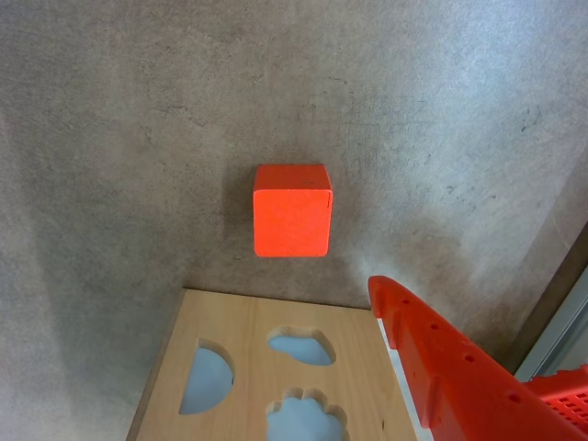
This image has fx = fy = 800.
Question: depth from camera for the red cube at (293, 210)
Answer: 25.4 centimetres.

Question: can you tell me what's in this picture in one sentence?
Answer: a bright red block sits on a grey surface next to a light wooden board with shaped cutouts, with an orange-red gripper part at the lower right.

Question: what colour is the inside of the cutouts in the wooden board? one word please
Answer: blue

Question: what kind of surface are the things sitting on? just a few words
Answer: a mottled grey surface

